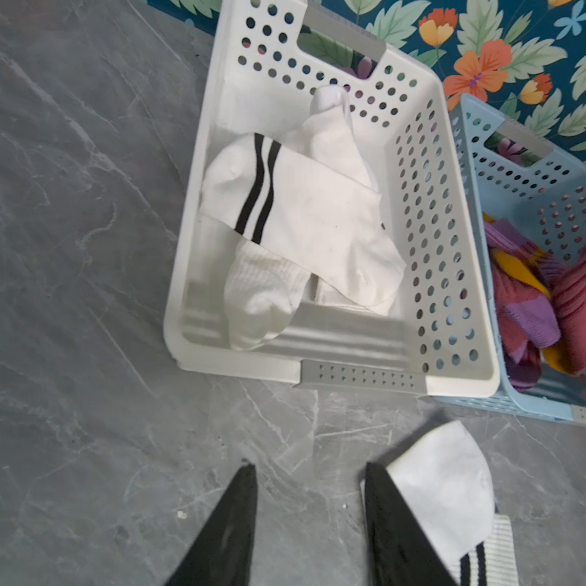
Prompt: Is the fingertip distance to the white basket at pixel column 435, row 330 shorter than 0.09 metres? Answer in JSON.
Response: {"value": false}

